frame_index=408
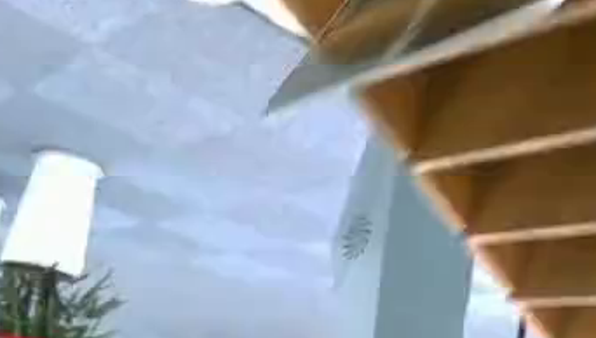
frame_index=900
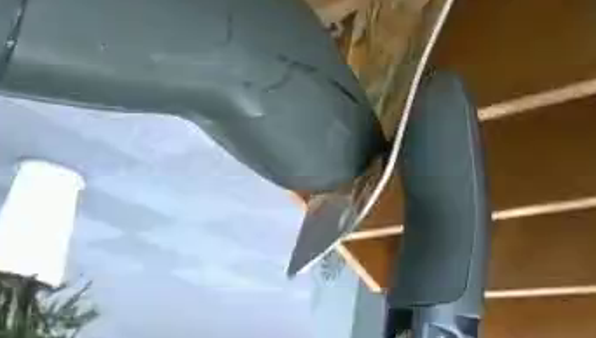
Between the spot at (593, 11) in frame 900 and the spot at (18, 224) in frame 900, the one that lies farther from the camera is the spot at (18, 224) in frame 900.
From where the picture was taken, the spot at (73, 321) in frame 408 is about 3.07 m away.
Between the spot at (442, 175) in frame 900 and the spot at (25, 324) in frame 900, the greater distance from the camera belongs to the spot at (25, 324) in frame 900.
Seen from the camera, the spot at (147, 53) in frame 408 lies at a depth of 2.10 m.
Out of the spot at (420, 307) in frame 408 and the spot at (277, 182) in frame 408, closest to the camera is the spot at (420, 307) in frame 408.
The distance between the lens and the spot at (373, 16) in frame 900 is 0.14 m.
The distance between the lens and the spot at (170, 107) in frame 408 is 2.42 m.
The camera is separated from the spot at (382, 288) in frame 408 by 1.33 m.
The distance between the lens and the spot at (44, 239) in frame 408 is 2.96 m.
